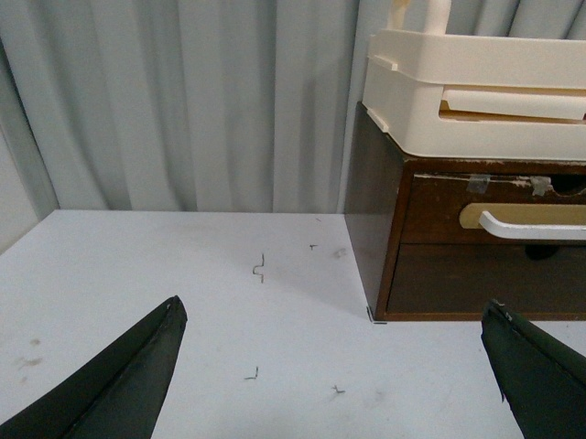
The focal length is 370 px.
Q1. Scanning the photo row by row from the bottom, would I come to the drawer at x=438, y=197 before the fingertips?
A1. No

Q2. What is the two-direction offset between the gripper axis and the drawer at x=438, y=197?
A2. Right by 13.7 centimeters, down by 8.9 centimeters

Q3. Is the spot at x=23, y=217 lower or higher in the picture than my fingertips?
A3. Higher

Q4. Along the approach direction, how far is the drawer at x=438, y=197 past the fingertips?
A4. Approx. 25.3 centimeters

